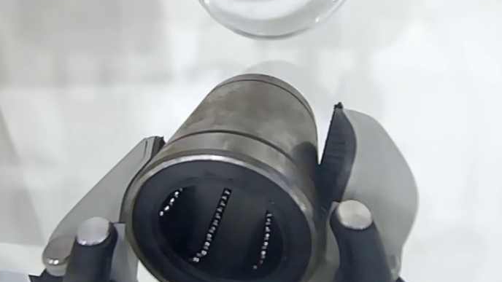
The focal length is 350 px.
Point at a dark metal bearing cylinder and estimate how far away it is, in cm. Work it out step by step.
Pixel: (222, 211)
Edges: (173, 137), (316, 262)
Size in the image = sqrt((316 - 173)^2 + (262 - 137)^2) = 190 px
Physical size: about 5.0 cm
Distance = focal length * physical size / size in the image = 350 * 5.0 / 190 = 9.2 cm
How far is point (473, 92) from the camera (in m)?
0.163
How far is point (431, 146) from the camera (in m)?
0.179
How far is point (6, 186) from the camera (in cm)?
24.8
